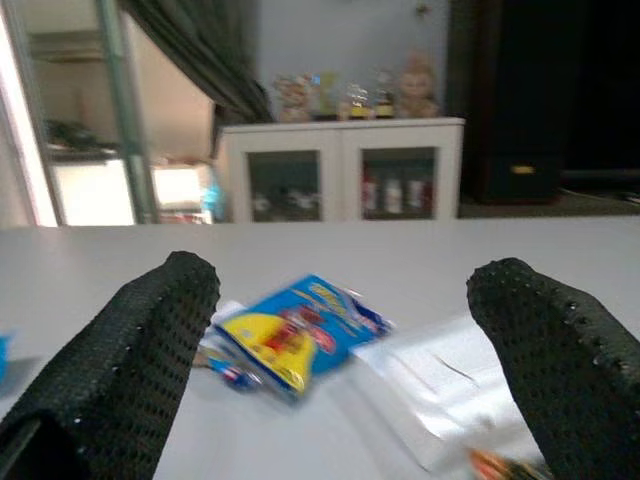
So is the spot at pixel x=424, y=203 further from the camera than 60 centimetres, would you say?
Yep.

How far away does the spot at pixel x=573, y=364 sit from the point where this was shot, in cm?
Approx. 7.0 centimetres.

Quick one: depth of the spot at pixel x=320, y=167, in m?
Approx. 1.190 metres.

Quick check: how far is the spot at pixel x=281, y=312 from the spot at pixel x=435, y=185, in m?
Approx. 0.912 metres.

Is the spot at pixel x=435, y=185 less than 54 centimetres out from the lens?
Nope.

